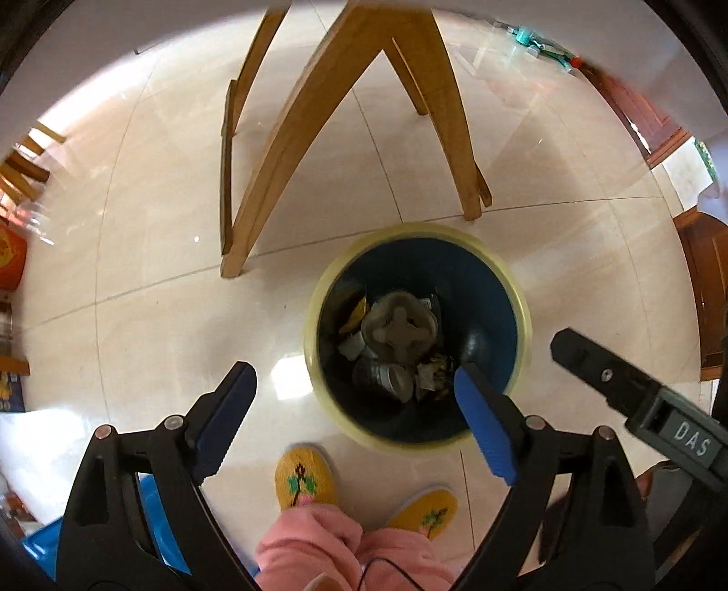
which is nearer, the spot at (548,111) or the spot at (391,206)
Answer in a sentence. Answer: The spot at (391,206) is the nearer one.
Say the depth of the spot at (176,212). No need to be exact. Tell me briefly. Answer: Looks like 0.29 metres.
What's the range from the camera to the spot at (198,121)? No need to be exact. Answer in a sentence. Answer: The depth is 0.33 metres.
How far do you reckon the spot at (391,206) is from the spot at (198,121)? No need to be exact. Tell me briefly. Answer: About 0.34 metres.
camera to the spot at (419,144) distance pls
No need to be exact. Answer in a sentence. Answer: The camera is 0.33 metres from the spot at (419,144).
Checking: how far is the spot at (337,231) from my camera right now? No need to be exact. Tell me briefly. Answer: 0.30 metres, roughly.
